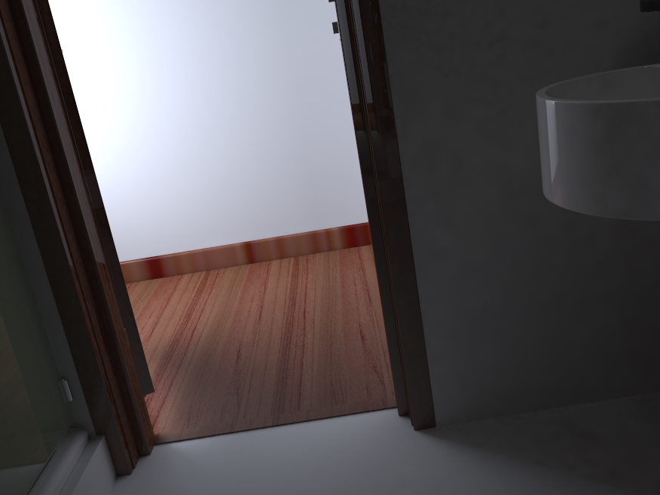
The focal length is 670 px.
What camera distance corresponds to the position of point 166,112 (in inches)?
120

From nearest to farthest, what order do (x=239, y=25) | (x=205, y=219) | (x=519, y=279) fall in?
(x=519, y=279) → (x=239, y=25) → (x=205, y=219)

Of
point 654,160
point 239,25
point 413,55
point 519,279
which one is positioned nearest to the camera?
point 654,160

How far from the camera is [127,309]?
1817 mm

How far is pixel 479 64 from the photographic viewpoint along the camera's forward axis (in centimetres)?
146

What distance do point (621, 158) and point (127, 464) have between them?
56.7 inches

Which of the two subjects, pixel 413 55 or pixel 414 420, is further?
pixel 414 420

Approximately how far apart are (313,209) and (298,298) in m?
0.61

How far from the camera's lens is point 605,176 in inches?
36.8

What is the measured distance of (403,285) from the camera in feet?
5.31

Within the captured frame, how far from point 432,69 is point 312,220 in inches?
70.7

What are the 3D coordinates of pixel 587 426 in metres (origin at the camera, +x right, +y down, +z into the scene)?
(0.63, 0.44, 1.64)

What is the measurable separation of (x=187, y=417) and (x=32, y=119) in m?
0.96

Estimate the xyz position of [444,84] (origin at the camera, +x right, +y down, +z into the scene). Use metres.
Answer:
(0.25, -0.36, 1.47)

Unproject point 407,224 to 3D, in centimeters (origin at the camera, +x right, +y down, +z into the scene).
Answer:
(18, -6, 157)

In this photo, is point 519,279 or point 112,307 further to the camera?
point 112,307

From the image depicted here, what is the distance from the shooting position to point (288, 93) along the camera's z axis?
119 inches

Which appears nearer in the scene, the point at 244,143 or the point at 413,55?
the point at 413,55

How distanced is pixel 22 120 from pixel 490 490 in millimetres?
1320

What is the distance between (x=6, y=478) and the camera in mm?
1382

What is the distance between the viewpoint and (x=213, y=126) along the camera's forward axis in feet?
10.1

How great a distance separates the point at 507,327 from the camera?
1658mm

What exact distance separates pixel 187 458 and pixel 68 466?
0.32 m
